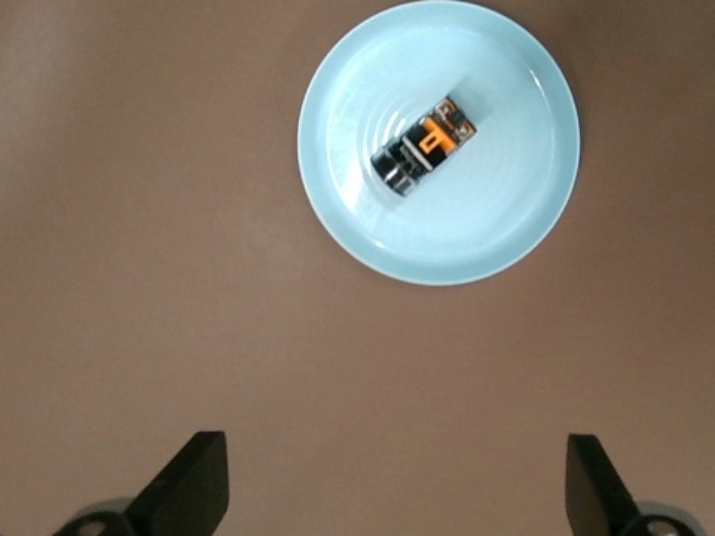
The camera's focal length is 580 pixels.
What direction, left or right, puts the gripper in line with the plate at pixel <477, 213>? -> right
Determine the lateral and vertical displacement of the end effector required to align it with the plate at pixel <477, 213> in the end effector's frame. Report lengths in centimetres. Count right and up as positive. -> [4.0, 6.6]
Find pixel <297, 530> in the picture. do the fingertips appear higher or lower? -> higher
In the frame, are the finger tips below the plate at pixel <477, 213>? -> yes
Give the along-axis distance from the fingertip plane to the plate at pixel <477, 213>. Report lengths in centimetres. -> 24.3
